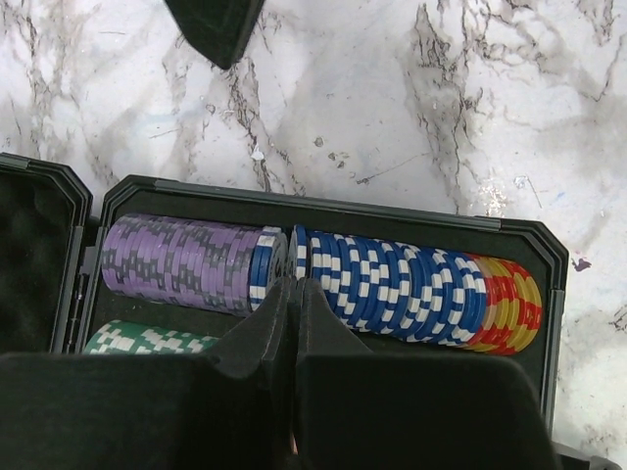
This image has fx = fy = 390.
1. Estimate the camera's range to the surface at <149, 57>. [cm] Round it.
25 cm.
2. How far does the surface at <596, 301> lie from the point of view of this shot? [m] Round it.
0.20 m.
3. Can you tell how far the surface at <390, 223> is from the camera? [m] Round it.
0.16 m.
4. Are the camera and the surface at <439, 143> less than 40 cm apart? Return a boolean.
True
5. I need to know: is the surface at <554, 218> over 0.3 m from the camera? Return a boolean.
False
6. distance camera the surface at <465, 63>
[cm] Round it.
22 cm.
